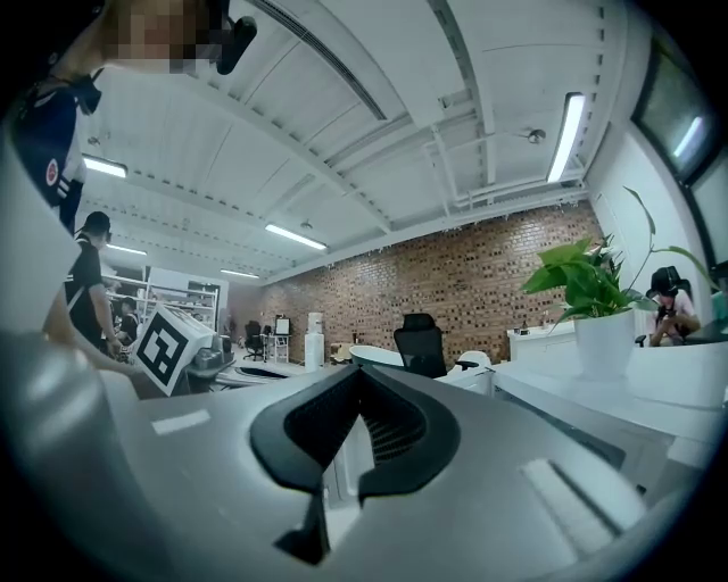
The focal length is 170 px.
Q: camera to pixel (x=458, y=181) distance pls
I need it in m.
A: The depth is 2.04 metres.
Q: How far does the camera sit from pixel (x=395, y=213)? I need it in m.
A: 2.86 metres, roughly.
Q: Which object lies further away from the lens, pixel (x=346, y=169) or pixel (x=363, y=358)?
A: Pixel (x=363, y=358) sits farther back.
